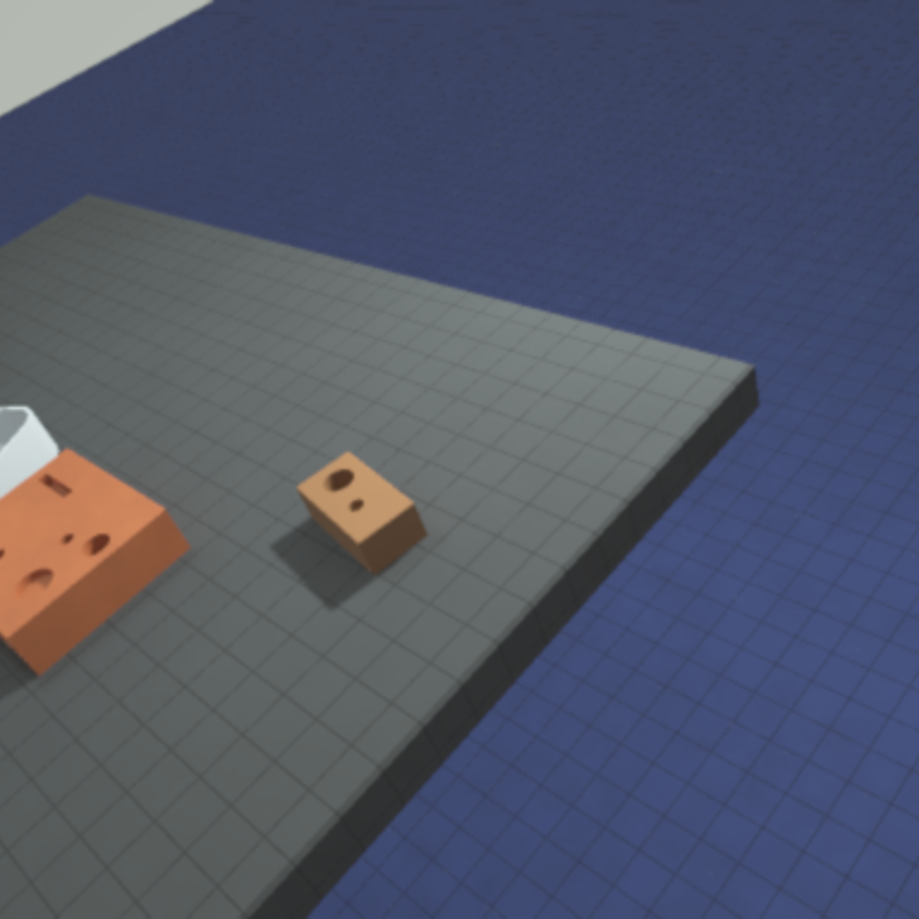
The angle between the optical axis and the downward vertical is 52°.
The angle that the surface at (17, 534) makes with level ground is 0°.
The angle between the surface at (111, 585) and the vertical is 0°.
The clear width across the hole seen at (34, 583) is 2 centimetres.
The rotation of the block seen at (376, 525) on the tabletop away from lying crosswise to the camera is 54°.
